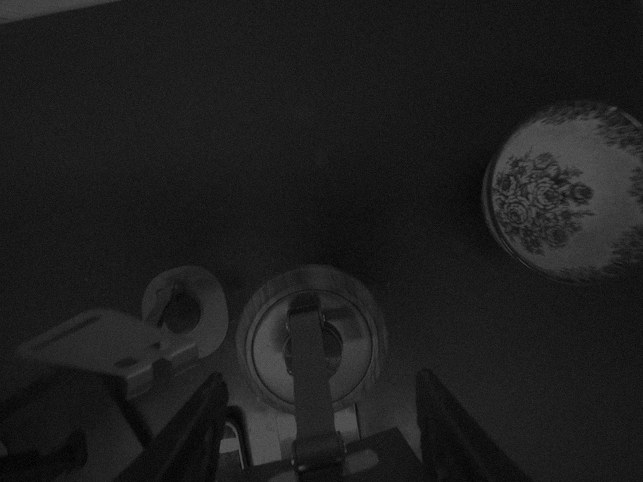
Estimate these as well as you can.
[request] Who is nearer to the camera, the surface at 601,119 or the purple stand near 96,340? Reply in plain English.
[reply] The purple stand near 96,340 sits closer.
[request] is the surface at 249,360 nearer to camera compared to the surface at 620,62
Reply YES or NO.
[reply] YES
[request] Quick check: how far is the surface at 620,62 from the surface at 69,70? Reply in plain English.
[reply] It comes to 519 millimetres.
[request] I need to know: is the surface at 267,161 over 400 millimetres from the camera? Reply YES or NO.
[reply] NO
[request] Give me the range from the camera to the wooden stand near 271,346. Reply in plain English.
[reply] It's roughly 161 millimetres from the lens.
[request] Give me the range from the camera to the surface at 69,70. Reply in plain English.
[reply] About 265 millimetres.
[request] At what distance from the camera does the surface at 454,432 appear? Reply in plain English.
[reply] 64 millimetres or so.
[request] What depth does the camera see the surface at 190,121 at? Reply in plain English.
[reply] The surface at 190,121 sits about 258 millimetres away.
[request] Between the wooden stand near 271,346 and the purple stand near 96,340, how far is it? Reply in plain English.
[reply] 105 millimetres or so.
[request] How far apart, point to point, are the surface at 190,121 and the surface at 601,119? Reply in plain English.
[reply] 331 millimetres or so.
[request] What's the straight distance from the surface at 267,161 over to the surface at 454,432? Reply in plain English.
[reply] roughly 236 millimetres
